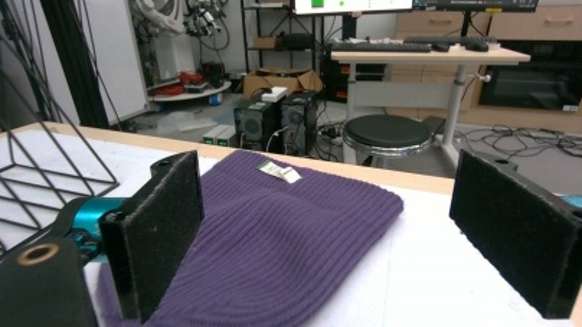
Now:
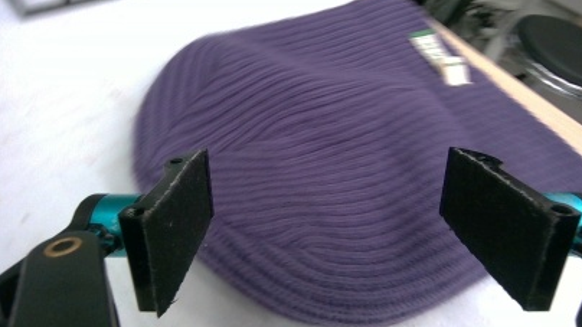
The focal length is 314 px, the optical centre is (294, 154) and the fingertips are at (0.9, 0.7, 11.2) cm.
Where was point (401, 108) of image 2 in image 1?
[265, 207]
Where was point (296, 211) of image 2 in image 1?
[225, 288]
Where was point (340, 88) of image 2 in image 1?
[224, 212]
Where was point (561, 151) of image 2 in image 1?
[362, 187]
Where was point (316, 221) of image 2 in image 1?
[239, 288]
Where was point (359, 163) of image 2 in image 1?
[254, 247]
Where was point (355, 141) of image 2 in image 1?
[246, 238]
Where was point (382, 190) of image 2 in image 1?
[273, 255]
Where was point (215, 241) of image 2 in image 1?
out of view
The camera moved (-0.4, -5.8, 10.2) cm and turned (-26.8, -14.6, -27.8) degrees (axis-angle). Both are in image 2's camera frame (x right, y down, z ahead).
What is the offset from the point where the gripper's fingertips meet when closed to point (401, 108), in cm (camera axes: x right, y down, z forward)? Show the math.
Same point in image 1: (265, 207)
Lens distortion: small
With the camera's turn undone = (265, 207) rotated by (26.8, 14.6, 27.8) degrees = (359, 61)
Disparity in y = 61 − 108 = -47 px
Pixels from centre = 61 − 154 = -93 px
Depth = (focal length × move down − pixels from centre × move ahead) / disparity = (314 × (-5.8) − (-93) × 10.2) / (-47) = (-1821.2 − (-948.6)) / (-47) = -872.6 / (-47) = 18.6 cm
Right of the camera = (x − centre x) × depth / focal length = (401 − 294) × 18.6 / 314 = 6.3 cm
Down from the camera = (y − centre y) × depth / focal length = (108 − 154) × 18.6 / 314 = -2.7 cm
From the fingertips = (right, down, depth) − fingertips = (6.3, -2.7, 18.6) − (0.9, 0.7, 11.2) = (5.4, -3.4, 7.4) cm
Is that point where the fingertips would close? no
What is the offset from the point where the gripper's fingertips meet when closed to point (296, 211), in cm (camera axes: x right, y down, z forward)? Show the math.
Same point in image 1: (225, 288)
Lens distortion: small
With the camera's turn undone = (225, 288) rotated by (26.8, 14.6, 27.8) degrees = (291, 112)
Disparity in y = 112 − 211 = -99 px
Pixels from centre = 112 − 154 = -42 px
Depth = (focal length × move down − pixels from centre × move ahead) / disparity = (314 × (-5.8) − (-42) × 10.2) / (-99) = (-1821.2 − (-428.4)) / (-99) = -1392.8 / (-99) = 14.1 cm
Right of the camera = (x − centre x) × depth / focal length = (296 − 294) × 14.1 / 314 = 0.1 cm
Down from the camera = (y − centre y) × depth / focal length = (211 − 154) × 14.1 / 314 = 2.6 cm
From the fingertips = (right, down, depth) − fingertips = (0.1, 2.6, 14.1) − (0.9, 0.7, 11.2) = (-0.8, 1.9, 2.9) cm
Is that point where the fingertips would close? no
